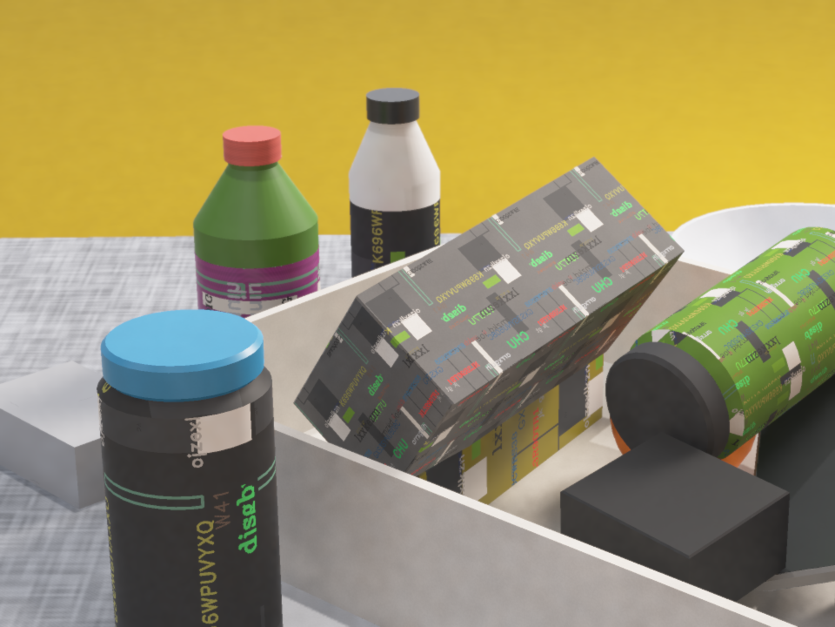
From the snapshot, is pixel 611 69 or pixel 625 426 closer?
pixel 625 426

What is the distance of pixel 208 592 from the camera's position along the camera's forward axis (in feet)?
2.631

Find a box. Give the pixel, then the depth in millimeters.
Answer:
(487, 322), 875 millimeters

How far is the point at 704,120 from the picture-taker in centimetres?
389.7

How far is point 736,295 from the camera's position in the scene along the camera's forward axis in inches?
35.48

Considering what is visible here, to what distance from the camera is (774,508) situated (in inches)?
32.53

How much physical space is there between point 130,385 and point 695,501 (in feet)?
0.774

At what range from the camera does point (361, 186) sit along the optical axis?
1.129 m

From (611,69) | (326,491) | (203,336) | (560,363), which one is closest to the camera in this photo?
(203,336)

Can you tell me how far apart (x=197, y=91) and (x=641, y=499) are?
11.193 feet

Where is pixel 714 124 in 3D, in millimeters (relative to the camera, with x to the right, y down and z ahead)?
(572, -364, 3873)

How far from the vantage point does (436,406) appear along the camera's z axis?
85.0 cm

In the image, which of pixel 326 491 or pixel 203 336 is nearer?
pixel 203 336

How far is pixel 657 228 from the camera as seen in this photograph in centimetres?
94.9

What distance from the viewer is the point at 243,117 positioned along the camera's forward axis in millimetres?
3969

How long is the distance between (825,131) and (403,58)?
101.5 cm

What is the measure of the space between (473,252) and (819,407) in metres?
0.184

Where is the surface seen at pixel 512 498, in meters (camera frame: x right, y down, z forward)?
(0.046, 0.090, 0.978)
